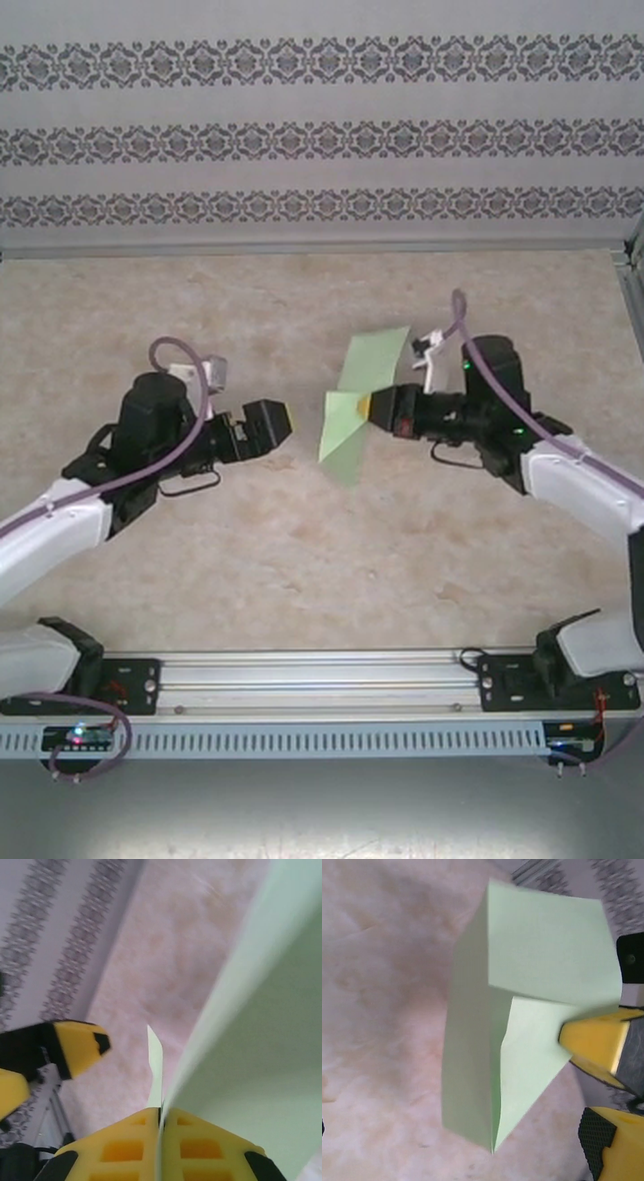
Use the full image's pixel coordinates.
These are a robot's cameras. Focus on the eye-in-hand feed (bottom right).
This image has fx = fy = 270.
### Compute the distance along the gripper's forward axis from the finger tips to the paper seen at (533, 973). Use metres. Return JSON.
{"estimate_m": 0.110}

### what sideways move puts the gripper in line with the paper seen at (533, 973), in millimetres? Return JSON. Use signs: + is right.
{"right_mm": 57}

